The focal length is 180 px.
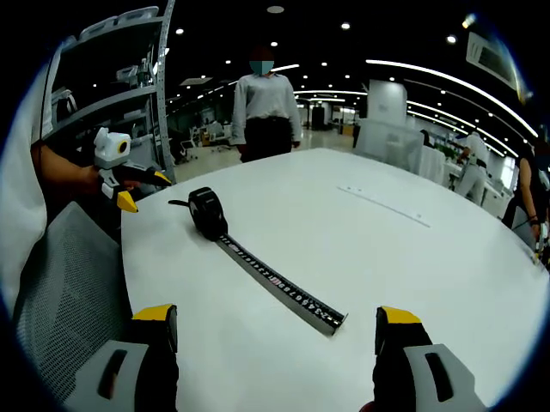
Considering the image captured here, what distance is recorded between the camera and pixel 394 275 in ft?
0.763

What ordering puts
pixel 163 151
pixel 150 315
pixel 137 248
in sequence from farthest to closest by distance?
pixel 163 151
pixel 137 248
pixel 150 315

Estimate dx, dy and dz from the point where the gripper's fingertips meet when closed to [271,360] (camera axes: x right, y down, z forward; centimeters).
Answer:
(-1.0, 8.7, 2.2)

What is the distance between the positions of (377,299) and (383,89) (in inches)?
209.87

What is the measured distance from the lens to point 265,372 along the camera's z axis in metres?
0.134

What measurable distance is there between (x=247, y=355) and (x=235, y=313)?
0.190 feet

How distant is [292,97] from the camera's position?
1.196 metres

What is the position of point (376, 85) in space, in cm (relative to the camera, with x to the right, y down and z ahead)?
(263.6, -350.1, 332.7)

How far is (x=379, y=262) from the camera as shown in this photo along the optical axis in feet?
0.853

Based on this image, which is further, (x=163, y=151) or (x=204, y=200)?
(x=163, y=151)

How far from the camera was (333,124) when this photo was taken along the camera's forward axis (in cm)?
522.3

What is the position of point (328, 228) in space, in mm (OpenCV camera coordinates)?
(99, 22, 339)

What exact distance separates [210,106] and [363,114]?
4752mm

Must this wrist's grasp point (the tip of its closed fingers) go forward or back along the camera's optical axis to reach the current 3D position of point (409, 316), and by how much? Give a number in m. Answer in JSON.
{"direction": "back", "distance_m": 0.049}

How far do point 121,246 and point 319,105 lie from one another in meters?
6.390

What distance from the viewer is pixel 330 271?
25.2 centimetres

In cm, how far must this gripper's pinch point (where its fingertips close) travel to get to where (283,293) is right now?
9.4

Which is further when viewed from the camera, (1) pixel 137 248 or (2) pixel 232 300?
(1) pixel 137 248

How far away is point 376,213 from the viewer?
385mm

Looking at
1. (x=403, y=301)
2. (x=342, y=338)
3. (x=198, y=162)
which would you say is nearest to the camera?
(x=342, y=338)

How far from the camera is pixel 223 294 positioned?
221 mm

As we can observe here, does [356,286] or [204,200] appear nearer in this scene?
[356,286]

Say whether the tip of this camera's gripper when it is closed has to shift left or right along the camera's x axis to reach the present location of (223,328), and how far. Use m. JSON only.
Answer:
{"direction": "left", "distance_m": 0.066}

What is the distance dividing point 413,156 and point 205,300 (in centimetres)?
118.9

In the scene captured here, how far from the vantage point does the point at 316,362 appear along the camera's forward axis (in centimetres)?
14.2

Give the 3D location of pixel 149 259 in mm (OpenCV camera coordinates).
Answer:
(-240, 79, 274)

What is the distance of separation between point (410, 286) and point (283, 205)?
0.313m
